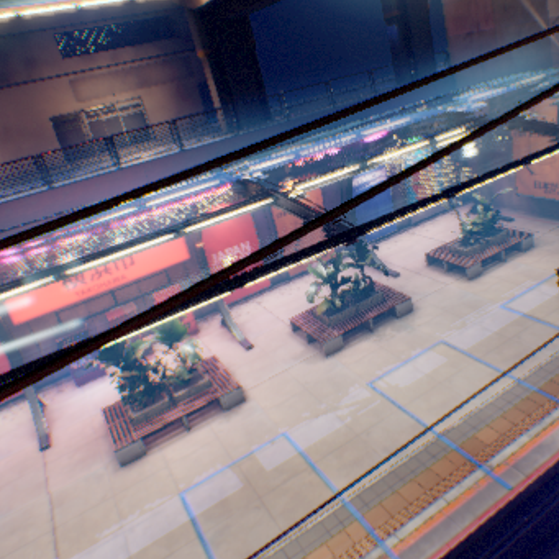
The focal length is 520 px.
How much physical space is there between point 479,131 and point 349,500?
1184 centimetres

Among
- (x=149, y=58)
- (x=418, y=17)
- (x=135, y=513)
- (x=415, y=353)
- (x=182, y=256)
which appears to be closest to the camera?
(x=135, y=513)

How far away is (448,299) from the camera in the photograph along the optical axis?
19.6 metres

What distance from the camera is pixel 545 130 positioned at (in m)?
12.8

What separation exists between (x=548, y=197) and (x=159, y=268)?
17558mm

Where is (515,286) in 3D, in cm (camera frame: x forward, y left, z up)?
(1909, -904, -21)

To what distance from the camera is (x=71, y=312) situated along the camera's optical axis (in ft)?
70.1

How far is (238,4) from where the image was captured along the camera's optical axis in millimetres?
25675

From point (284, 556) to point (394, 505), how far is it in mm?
2610

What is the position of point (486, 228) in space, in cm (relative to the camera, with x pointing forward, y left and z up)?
(2167, -901, 225)

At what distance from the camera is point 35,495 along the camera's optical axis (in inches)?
635

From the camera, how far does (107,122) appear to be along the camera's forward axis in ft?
135

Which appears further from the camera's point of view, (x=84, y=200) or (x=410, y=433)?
(x=84, y=200)

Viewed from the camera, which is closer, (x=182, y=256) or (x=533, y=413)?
(x=533, y=413)

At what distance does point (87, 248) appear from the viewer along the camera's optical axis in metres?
20.9

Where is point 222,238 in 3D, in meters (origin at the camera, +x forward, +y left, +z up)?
(22.94, 2.32, 1.87)

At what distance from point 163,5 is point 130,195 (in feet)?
138

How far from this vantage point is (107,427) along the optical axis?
18.2m

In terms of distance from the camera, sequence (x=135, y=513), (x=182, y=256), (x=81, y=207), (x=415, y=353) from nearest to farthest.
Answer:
1. (x=135, y=513)
2. (x=415, y=353)
3. (x=81, y=207)
4. (x=182, y=256)

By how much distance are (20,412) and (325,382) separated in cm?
1141

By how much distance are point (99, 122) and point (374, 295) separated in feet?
99.3

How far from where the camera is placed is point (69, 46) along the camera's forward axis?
3761 cm

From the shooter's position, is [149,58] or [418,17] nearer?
[418,17]
